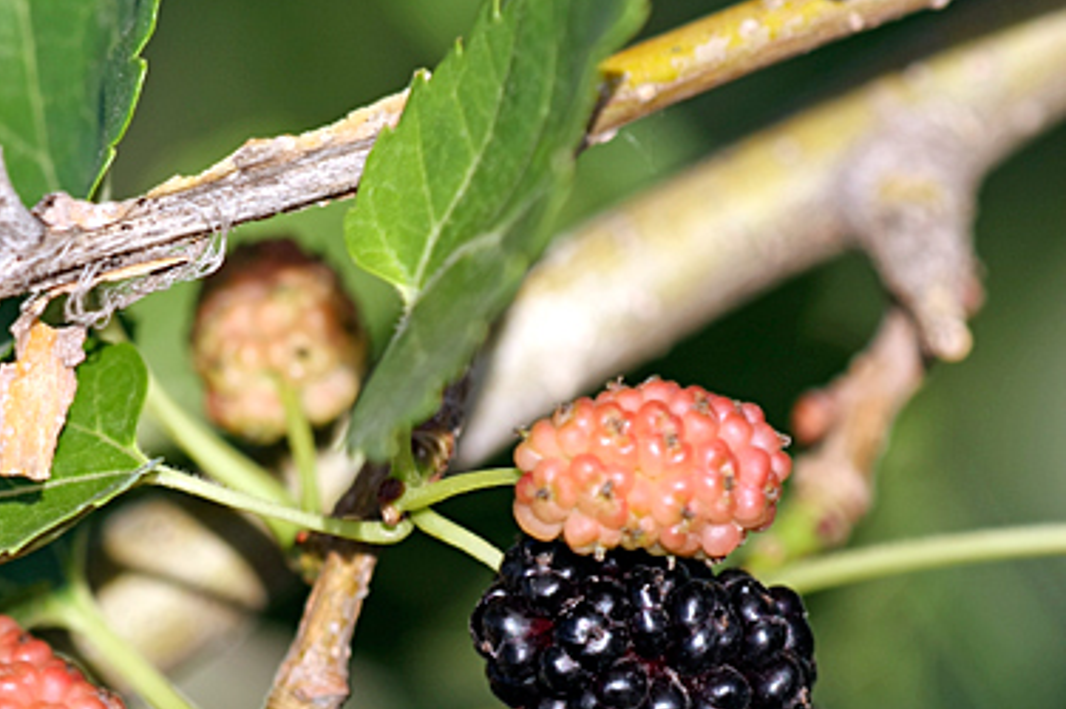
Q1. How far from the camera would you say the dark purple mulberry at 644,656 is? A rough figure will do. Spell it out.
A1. Fourteen centimetres

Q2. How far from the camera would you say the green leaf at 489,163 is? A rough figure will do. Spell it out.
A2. Thirteen centimetres

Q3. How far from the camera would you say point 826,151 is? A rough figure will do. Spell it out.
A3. Nineteen centimetres

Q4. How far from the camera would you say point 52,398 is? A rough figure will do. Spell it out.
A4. Fourteen centimetres

